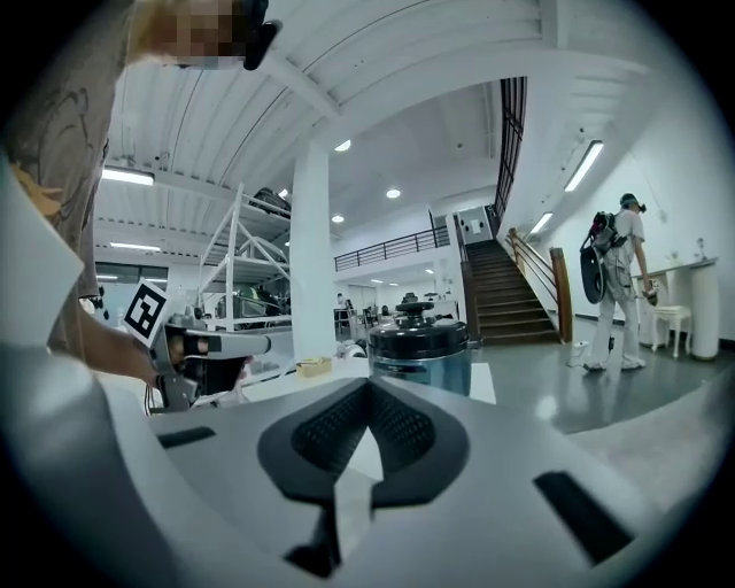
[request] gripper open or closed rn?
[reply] Fingertips look nearly together, with a small gap.
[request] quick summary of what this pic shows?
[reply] A fisheye wrist view of a bright white indoor space with a dark-lidded container in front of the gripper, stairs and shelving behind, and a person wearing a backpack on the right.
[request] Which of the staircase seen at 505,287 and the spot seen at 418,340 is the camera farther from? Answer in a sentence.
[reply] The staircase is the more distant one.
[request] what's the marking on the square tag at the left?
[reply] It has a black and white fiducial-style pattern of blocky shapes.
